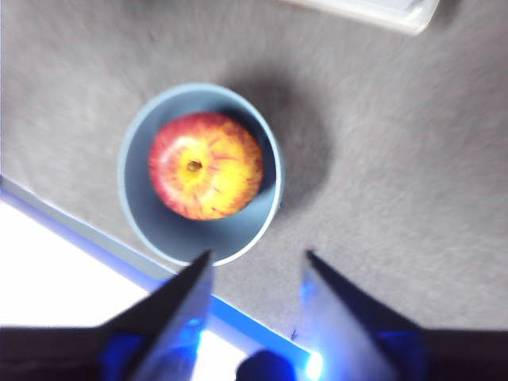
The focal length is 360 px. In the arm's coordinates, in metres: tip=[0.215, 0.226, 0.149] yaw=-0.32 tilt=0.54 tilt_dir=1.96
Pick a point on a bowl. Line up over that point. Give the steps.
Bowl: at (183, 233)
Spot straight below the gripper: (327, 231)
Gap right in the image ≈ -0.105 m
Gap up in the image ≈ -0.005 m
Image right, in the arm's axes = (cos(yaw), sin(yaw)) = (cos(-0.32), sin(-0.32)) = (0.949, -0.315)
Image up, in the arm's axes = (-sin(yaw), cos(yaw)) = (0.315, 0.949)
Move = gap right × image right + gap up × image up = -0.105 × (0.949, -0.315) + (-0.005) × (0.315, 0.949) = (-0.101, 0.028) m
New position = tip + move = (0.215, 0.226) + (-0.101, 0.028) = (0.114, 0.254) m
Distance to move = √((-0.101)² + 0.028²) = 0.105 m
Lined up already (within 0.02 m)? 0.105 ≥ 0.02, so no
